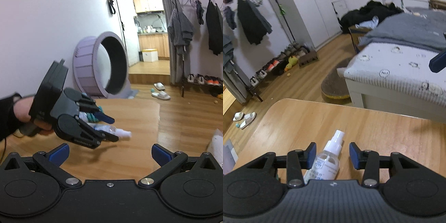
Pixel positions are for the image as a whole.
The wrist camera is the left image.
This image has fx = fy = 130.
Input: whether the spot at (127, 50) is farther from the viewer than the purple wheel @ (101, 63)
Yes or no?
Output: Yes
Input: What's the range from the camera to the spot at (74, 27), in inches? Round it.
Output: About 50 in
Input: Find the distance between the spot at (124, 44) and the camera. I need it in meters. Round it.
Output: About 2.40 m
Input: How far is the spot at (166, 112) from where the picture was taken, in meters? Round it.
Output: About 1.26 m
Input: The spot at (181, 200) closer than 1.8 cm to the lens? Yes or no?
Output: No
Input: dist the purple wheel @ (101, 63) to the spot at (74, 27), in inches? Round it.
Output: About 26 in
